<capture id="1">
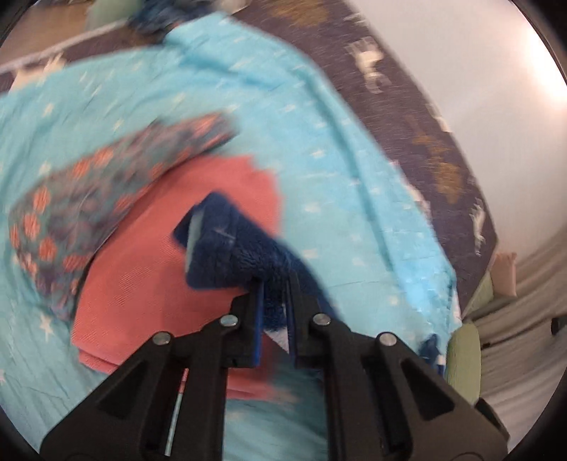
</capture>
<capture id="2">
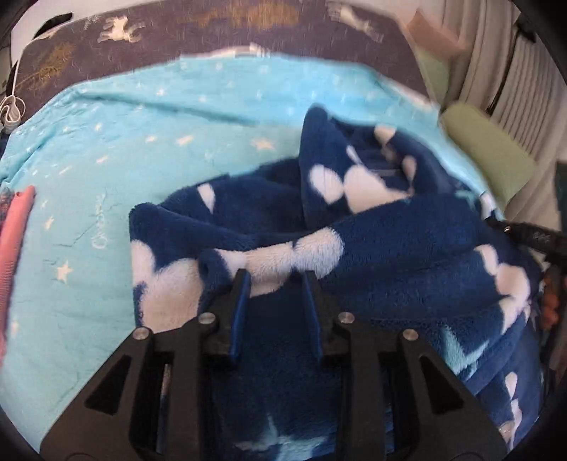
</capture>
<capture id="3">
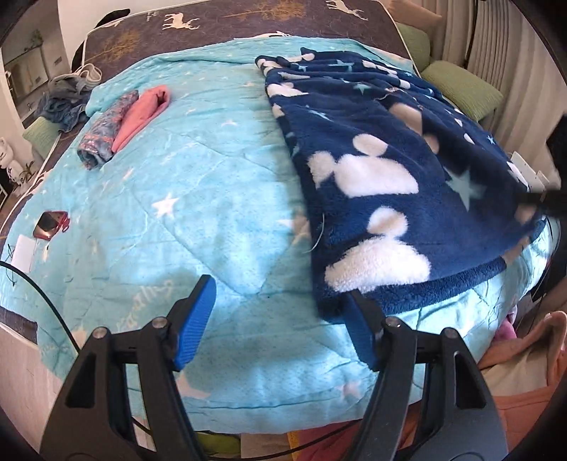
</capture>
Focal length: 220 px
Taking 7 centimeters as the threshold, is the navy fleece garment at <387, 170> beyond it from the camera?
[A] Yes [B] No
A

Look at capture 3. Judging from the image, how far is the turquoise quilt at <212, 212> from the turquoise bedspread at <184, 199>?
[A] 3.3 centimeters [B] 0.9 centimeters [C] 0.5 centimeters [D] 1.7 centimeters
A

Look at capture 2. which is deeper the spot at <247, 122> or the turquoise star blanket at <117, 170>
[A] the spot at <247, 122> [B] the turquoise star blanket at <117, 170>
A

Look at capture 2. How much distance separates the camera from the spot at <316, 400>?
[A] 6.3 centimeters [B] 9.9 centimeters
A

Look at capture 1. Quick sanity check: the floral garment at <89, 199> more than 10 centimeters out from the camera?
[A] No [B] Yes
B

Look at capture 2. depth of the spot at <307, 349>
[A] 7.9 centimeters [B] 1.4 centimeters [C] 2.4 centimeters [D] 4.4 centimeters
A

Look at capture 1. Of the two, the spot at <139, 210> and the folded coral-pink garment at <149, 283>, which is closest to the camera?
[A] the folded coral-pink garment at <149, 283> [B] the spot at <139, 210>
A

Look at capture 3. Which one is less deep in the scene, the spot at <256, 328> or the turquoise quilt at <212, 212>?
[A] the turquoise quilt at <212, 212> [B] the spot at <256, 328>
B

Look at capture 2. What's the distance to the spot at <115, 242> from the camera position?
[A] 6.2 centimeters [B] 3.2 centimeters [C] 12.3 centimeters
C

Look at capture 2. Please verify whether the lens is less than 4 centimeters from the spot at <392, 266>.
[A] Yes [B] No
B

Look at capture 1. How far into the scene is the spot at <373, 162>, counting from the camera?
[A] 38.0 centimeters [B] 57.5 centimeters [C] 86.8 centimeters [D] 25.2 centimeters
B

